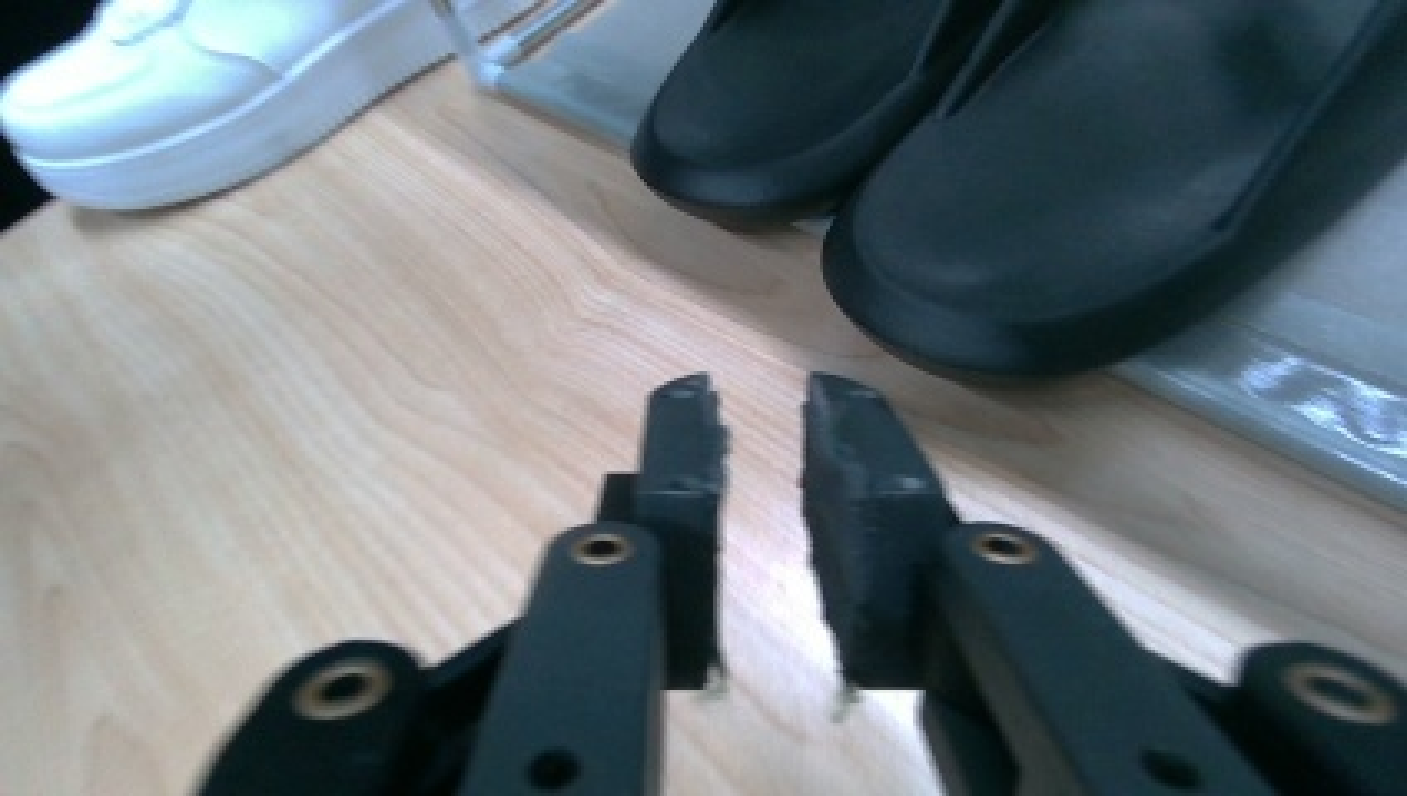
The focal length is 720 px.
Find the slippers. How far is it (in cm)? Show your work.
Pixel: (1126, 184)
Endpoints: (861, 189), (1365, 189)
Apparent size = 1365 - 861 = 504 px
True size: about 12.3 cm
Depth = focal length * true size / apparent size = 720 * 12.3 / 504 = 17.6 cm
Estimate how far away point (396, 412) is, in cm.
23.7
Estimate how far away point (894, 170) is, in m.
0.192
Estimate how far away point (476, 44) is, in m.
0.328
